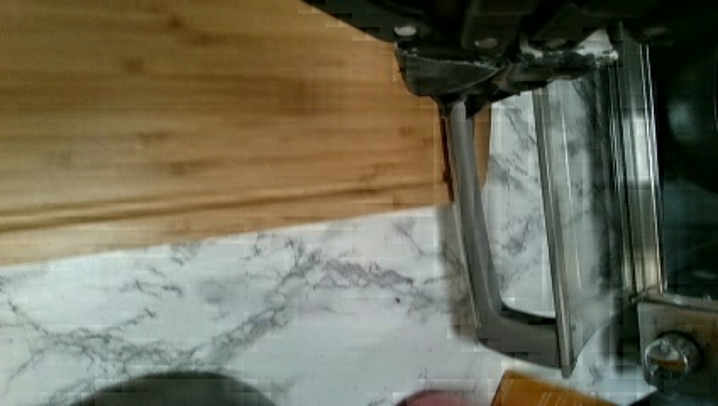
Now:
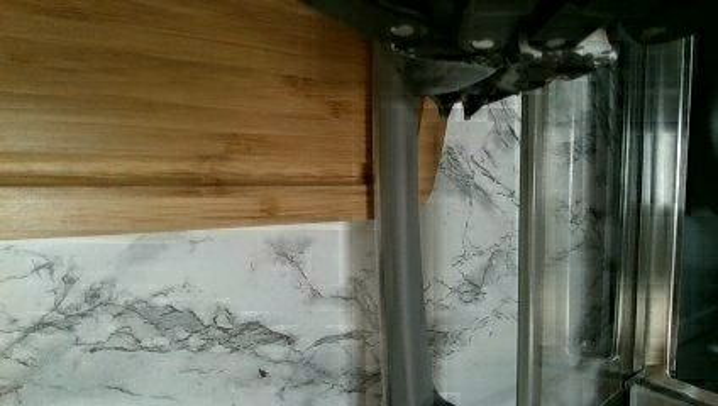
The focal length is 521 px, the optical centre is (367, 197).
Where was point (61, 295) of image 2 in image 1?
[298, 258]
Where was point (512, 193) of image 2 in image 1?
[536, 180]
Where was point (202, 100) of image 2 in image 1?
[360, 147]
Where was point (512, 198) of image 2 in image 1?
[536, 184]
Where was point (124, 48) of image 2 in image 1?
[325, 126]
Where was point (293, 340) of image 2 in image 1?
[412, 281]
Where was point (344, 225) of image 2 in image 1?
[433, 210]
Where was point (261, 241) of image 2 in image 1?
[389, 222]
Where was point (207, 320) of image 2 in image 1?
[366, 269]
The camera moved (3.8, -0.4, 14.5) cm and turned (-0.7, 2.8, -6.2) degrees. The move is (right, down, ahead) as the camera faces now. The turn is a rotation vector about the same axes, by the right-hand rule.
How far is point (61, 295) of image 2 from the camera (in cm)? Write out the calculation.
Same point in image 1: (298, 258)
Lens distortion: small
Corrected for the turn = (298, 258) rotated by (0.7, -2.8, 6.2) degrees = (266, 243)
Disparity in x = 266 - 61 = 205 px
Pixels from centre = 266 - 367 = -101 px
Depth = (focal length * move right - pixels from centre * move ahead) / disparity = (521 * 3.8 - (-101) * 14.5) / 205 = (1979.8 - (-1464.5)) / 205 = 3444.3 / 205 = 16.8 cm
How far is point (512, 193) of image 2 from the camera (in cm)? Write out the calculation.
Same point in image 1: (536, 180)
Lens distortion: small
Corrected for the turn = (536, 180) rotated by (0.7, -2.8, 6.2) degrees = (510, 191)
Disparity in x = 510 - 512 = -2 px, too small to triangulate
Depth ~ 29.2 cm
